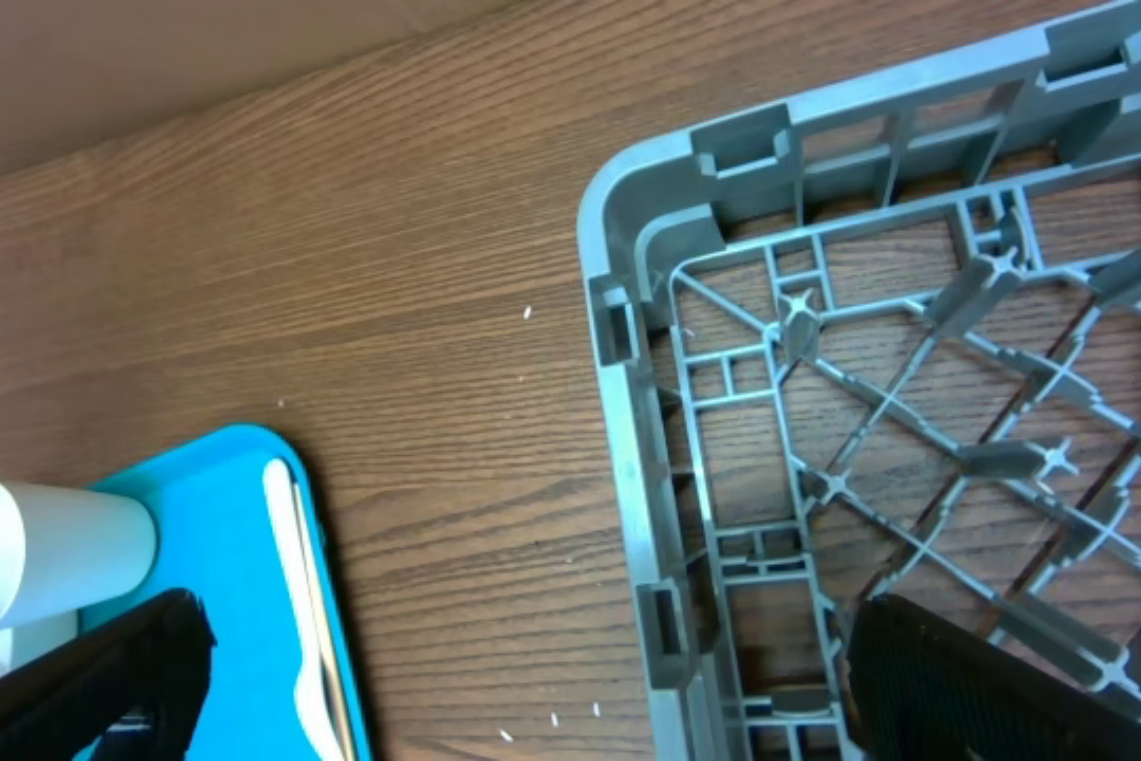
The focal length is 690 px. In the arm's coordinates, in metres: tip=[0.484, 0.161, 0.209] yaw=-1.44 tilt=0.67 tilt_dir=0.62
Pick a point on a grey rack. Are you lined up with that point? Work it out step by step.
Grey rack: pixel (1087, 85)
Spot straight below the gripper: (666, 551)
Error right in the picture ~ 0.119 m
Error up in the picture ~ 0.131 m
Picture right, in the arm's axes = (cos(yaw), sin(yaw)) = (cos(-1.44), sin(-1.44)) = (0.130, -0.991)
Picture up, in the arm's axes = (-sin(yaw), cos(yaw)) = (0.991, 0.130)
Move = error right * picture right + error up * picture up = 0.119 * (0.130, -0.991) + 0.131 * (0.991, 0.130) = (0.145, -0.101) m
New position = tip + move = (0.484, 0.161) + (0.145, -0.101) = (0.629, 0.060) m
Distance to move = sqrt(0.145**2 + (-0.101)**2) = 0.177 m
Lined up (within 0.02 m)? 0.177 >= 0.02, so no
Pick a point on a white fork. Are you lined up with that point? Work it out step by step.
White fork: pixel (311, 704)
Spot straight below the gripper: (666, 551)
Error right in the picture ~ -0.187 m
Error up in the picture ~ -0.088 m
Picture right, in the arm's axes = (cos(yaw), sin(yaw)) = (cos(-1.44), sin(-1.44)) = (0.130, -0.991)
Picture up, in the arm's axes = (-sin(yaw), cos(yaw)) = (0.991, 0.130)
Move = error right * picture right + error up * picture up = -0.187 * (0.130, -0.991) + (-0.088) * (0.991, 0.130) = (-0.112, 0.174) m
New position = tip + move = (0.484, 0.161) + (-0.112, 0.174) = (0.372, 0.335) m
Distance to move = sqrt((-0.112)**2 + 0.174**2) = 0.207 m
Lined up (within 0.02 m)? 0.207 >= 0.02, so no
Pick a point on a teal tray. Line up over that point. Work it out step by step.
Teal tray: pixel (199, 485)
Spot straight below the gripper: (666, 551)
Error right in the picture ~ -0.283 m
Error up in the picture ~ 0.017 m
Picture right, in the arm's axes = (cos(yaw), sin(yaw)) = (cos(-1.44), sin(-1.44)) = (0.130, -0.991)
Picture up, in the arm's axes = (-sin(yaw), cos(yaw)) = (0.991, 0.130)
Move = error right * picture right + error up * picture up = -0.283 * (0.130, -0.991) + 0.017 * (0.991, 0.130) = (-0.020, 0.283) m
New position = tip + move = (0.484, 0.161) + (-0.020, 0.283) = (0.464, 0.444) m
Distance to move = sqrt((-0.020)**2 + 0.283**2) = 0.284 m
Lined up already (within 0.02 m)? 0.284 >= 0.02, so no
